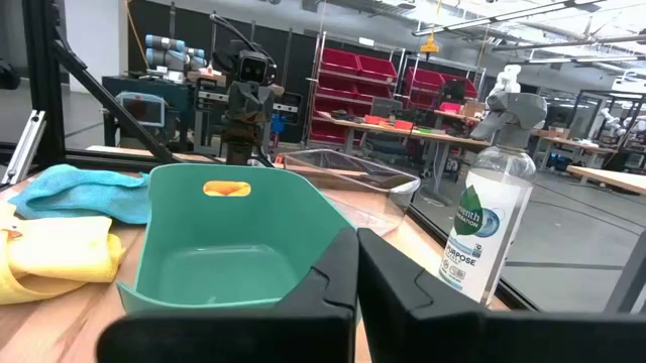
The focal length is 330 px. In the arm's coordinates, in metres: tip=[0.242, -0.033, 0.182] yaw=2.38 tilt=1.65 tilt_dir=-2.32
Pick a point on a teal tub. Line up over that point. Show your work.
Teal tub: at (227, 237)
Spot straight below the gripper: below the image
Error right in the image: about -0.120 m
Error up in the image: about 0.301 m
Image right, in the arm's axes = (cos(yaw), sin(yaw)) = (cos(2.38), sin(2.38)) = (-0.724, 0.690)
Image up, in the arm's axes = (-sin(yaw), cos(yaw)) = (-0.690, -0.724)
Move = error right * image right + error up * image up = -0.120 * (-0.724, 0.690) + 0.301 * (-0.690, -0.724) = (-0.121, -0.301) m
Goal = tip + move = (0.242, -0.033) + (-0.121, -0.301) = (0.121, -0.334) m
Distance to move = sqrt((-0.121)^2 + (-0.301)^2) = 0.324 m
Lined up to begin with (within 0.02 m)? 0.324 >= 0.02, so no
